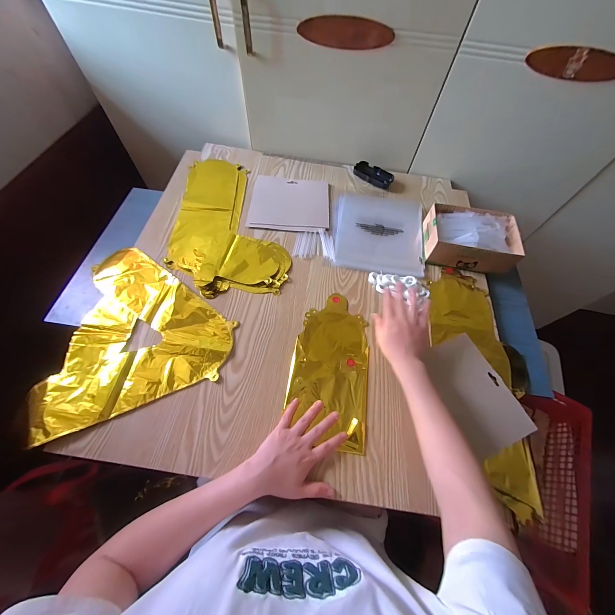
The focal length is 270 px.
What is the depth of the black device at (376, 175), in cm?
73.0
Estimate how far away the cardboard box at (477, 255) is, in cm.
60.1
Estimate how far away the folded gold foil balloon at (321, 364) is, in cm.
50.3
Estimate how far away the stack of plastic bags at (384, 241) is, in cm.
65.1
